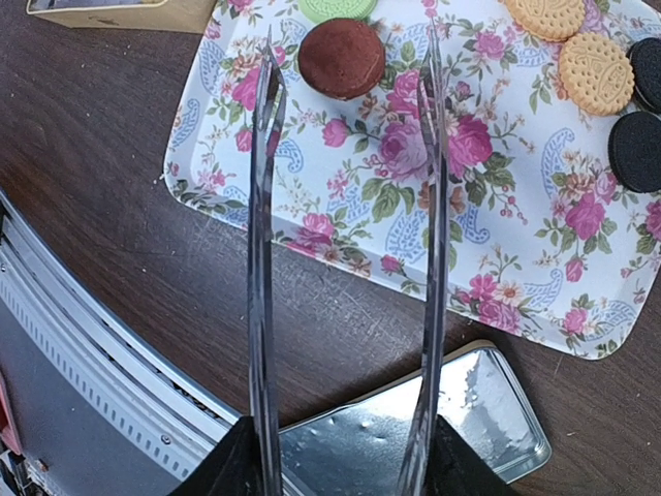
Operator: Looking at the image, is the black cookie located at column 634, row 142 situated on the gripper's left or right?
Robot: right
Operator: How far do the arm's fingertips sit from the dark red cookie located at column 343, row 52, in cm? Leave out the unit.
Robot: 16
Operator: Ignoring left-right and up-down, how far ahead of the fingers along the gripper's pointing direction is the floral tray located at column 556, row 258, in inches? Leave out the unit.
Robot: 3
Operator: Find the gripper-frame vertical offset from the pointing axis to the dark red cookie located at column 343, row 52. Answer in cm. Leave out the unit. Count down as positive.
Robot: -11
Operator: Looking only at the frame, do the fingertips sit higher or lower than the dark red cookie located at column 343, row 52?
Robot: lower
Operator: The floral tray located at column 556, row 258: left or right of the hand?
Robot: right
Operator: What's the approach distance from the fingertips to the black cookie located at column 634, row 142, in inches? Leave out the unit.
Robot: 3
